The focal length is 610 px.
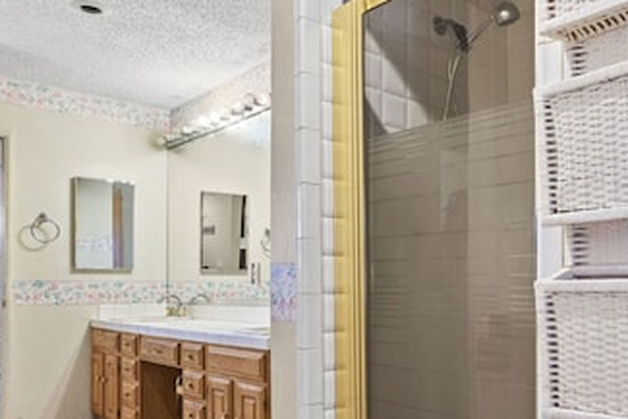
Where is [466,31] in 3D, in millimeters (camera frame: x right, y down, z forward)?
(444, -505, 1766)

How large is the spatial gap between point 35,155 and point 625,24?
475 centimetres

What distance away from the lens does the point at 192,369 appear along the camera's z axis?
3.78 m

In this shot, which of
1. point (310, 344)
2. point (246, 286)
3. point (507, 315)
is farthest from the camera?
point (246, 286)

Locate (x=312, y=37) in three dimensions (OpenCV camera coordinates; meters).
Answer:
(0.01, -0.54, 2.08)

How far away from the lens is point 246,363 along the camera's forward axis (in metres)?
3.24

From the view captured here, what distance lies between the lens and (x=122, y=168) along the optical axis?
5402mm

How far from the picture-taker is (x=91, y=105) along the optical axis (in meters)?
5.35

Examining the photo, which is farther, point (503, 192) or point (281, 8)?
point (281, 8)

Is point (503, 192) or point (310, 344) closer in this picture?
point (503, 192)

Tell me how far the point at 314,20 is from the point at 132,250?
3.70 m

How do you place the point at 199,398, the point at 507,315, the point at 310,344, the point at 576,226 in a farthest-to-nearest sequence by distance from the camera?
1. the point at 199,398
2. the point at 310,344
3. the point at 507,315
4. the point at 576,226

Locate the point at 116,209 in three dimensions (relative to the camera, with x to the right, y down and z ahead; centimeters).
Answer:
(-154, 3, 532)

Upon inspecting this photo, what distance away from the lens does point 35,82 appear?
5.08 meters

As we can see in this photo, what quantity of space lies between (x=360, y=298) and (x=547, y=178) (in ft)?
3.12

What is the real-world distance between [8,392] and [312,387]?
3.67 meters

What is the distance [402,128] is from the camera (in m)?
1.91

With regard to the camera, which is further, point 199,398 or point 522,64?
point 199,398

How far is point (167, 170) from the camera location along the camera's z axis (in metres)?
5.60

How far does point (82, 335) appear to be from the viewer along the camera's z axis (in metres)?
5.12

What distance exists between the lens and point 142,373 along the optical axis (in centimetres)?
439

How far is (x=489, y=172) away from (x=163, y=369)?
3.53 m

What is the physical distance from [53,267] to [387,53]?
3.89 meters
